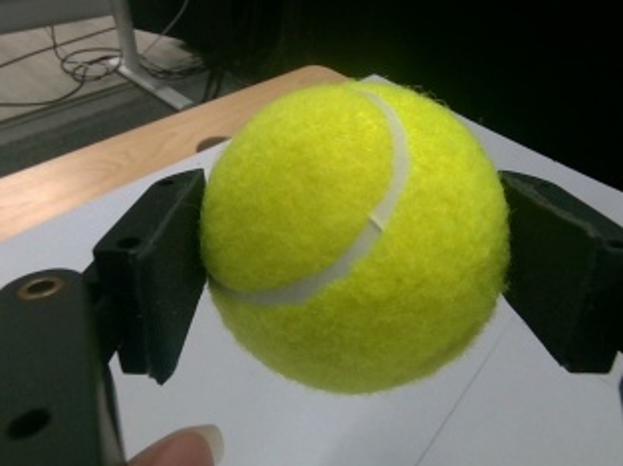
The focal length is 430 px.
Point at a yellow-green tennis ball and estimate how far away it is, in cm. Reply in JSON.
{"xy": [354, 211], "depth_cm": 7.9}
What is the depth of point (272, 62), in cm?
152.9
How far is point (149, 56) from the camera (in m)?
2.035
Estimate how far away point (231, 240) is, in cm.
9.0
